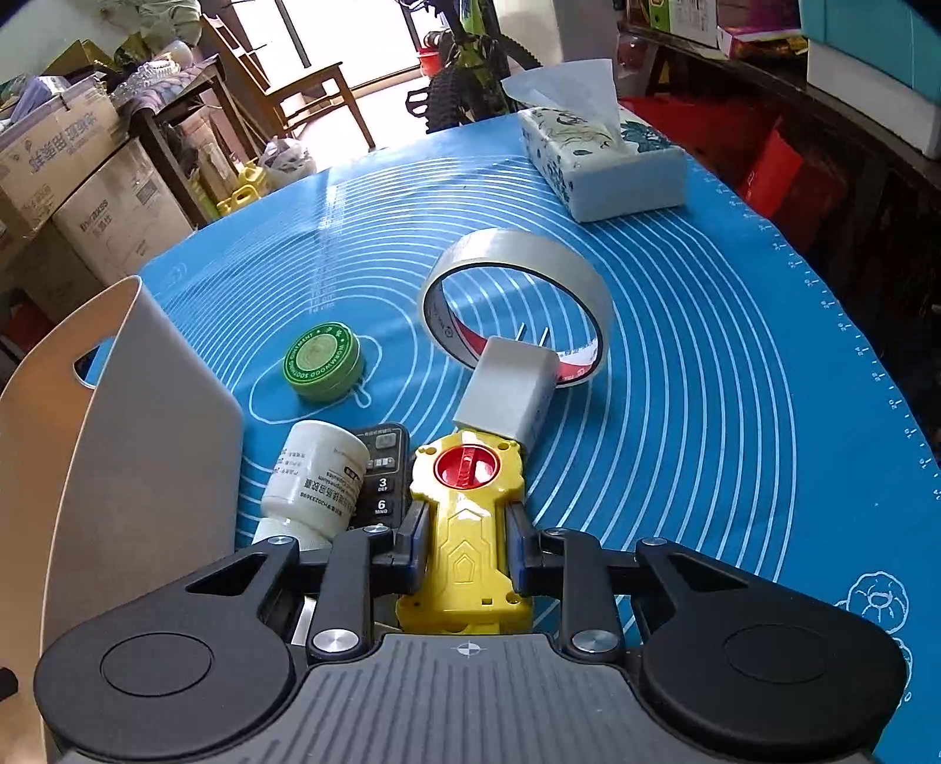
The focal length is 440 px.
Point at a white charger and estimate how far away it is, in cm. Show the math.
Position in the image: (511, 385)
Edge pixels: (472, 375), (548, 404)
Size in pixels = sqrt((548 - 472)^2 + (404 - 375)^2) = 81 px
True size: about 3.6 cm
Distance = focal length * true size / size in pixels = 440 * 3.6 / 81 = 19.6 cm
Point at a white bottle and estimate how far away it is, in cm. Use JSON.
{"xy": [309, 502], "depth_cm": 14.9}
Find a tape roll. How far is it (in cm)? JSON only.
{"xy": [544, 258], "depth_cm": 15.4}
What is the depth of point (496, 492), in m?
0.14
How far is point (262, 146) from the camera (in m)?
1.44
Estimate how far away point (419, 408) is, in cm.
22.7
